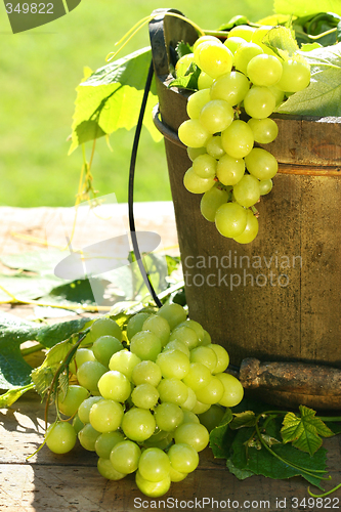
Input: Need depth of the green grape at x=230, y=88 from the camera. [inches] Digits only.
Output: 17.7
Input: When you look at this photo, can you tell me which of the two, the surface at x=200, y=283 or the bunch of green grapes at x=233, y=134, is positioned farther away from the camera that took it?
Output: surface at x=200, y=283
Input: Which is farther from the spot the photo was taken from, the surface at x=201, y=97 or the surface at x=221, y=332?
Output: surface at x=221, y=332
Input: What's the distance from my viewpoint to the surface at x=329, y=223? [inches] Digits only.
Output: 19.3
